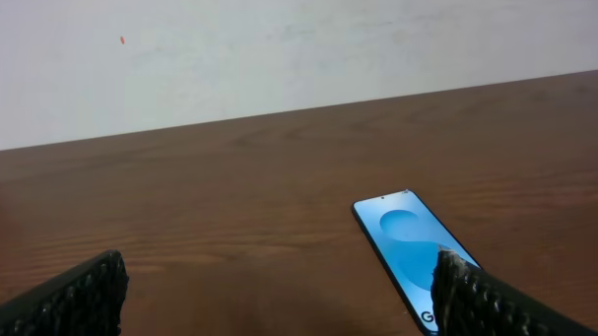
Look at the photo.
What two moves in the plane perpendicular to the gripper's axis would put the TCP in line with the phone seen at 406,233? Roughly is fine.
It's 12 cm right and 13 cm down.

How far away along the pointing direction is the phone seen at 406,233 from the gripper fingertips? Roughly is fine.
Around 18 cm to go.

